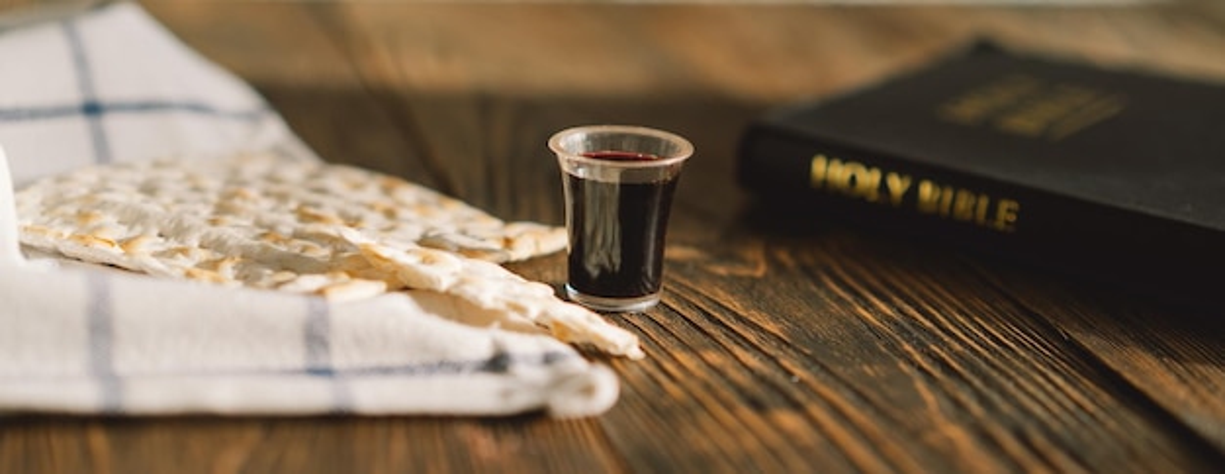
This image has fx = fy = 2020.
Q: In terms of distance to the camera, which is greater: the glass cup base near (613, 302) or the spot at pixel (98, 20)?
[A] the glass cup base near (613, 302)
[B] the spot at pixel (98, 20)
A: B
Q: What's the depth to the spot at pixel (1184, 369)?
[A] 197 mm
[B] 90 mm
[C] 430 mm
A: C
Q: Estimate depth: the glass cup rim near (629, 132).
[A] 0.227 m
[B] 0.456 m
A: B
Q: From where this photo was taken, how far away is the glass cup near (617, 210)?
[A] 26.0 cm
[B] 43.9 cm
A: B
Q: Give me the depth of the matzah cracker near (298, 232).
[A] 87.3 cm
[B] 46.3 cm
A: B
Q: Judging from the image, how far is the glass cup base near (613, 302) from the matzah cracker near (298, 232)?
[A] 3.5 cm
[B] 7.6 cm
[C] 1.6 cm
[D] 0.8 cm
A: B
